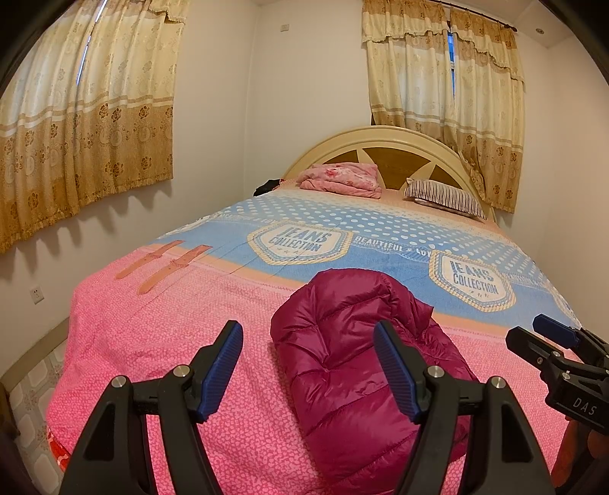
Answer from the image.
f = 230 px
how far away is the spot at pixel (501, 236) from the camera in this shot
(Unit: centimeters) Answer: 110.1 cm
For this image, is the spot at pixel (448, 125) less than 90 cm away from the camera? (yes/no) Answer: No
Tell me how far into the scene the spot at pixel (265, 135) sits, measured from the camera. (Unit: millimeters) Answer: 2045 mm
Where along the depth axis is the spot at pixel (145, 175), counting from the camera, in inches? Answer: 46.3 in
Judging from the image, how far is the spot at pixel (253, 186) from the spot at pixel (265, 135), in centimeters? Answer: 54.7 cm
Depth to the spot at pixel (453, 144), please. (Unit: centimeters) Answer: 146.2 cm
